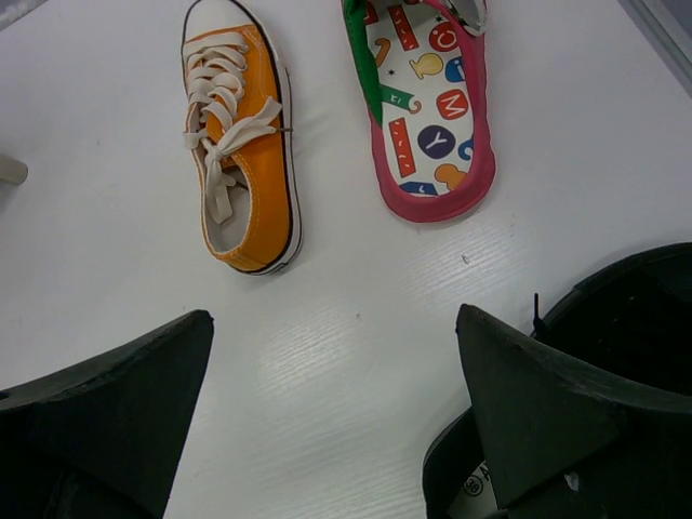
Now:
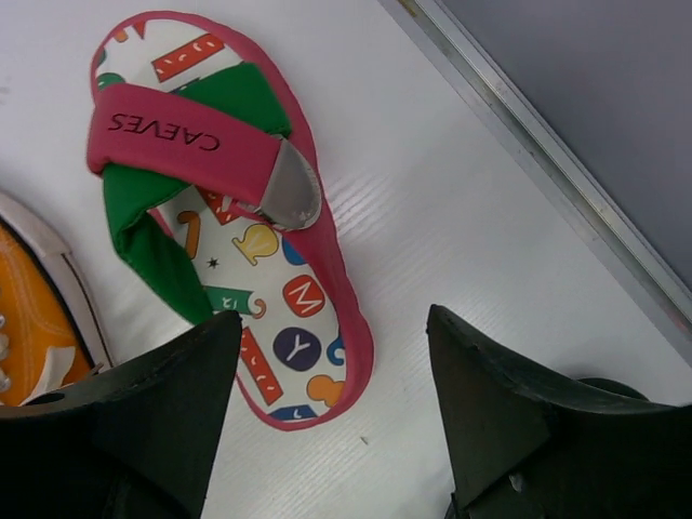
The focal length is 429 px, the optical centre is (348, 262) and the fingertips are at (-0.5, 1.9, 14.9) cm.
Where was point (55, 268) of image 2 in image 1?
[280, 71]
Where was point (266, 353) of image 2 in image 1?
[411, 139]
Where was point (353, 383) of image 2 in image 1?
[472, 179]
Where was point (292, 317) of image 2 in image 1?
[439, 118]
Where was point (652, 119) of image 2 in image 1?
out of view
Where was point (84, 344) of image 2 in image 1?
[282, 114]
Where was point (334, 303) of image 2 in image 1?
[474, 113]
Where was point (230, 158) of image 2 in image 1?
out of view
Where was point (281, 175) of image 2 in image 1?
out of view
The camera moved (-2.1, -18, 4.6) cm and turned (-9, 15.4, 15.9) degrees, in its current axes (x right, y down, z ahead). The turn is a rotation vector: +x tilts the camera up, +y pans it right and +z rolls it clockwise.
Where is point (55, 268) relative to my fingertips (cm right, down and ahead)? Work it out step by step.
Same point in image 1: (280, 71)
Lens distortion: small
Without the rotation = (280, 71) rotated by (9, -15.4, -15.9) degrees = (69, 7)
Shift in y = 7 − 268 = -261 px
Pixels from centre = 7 − 262 = -255 px
Depth = (focal length × move down − pixels from centre × move ahead) / shift = (429 × (-18) − (-255) × 4.6) / (-261) = (-7722 − (-1173)) / (-261) = -6549 / (-261) = 25.1 cm
Right of the camera ≈ -17.4 cm
Down from the camera ≈ 0.4 cm
From the fingertips = (right, down, depth) − fingertips = (-17.4, 0.4, 25.1) − (-0.5, 1.9, 14.9) = (-16.9, -1.5, 10.2) cm
If I closed now, would that point be between the fingertips? no
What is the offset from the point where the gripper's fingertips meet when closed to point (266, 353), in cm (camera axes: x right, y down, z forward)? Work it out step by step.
Same point in image 1: (411, 139)
Lens distortion: small
Without the rotation = (411, 139) rotated by (9, -15.4, -15.9) degrees = (248, 64)
Shift in y = 64 − 353 = -289 px
Pixels from centre = 64 − 262 = -198 px
Depth = (focal length × move down − pixels from centre × move ahead) / shift = (429 × (-18) − (-198) × 4.6) / (-289) = (-7722 − (-910.8)) / (-289) = -6811.2 / (-289) = 23.6 cm
Right of the camera = (x − centre x) × depth / focal length = (266 − 348) × 23.6 / 429 = -4.5 cm
Down from the camera = (y − centre y) × depth / focal length = (353 − 262) × 23.6 / 429 = 5.0 cm
From the fingertips = (right, down, depth) − fingertips = (-4.5, 5.0, 23.6) − (-0.5, 1.9, 14.9) = (-4.0, 3.1, 8.7) cm
If I closed now, would that point be between the fingertips? no
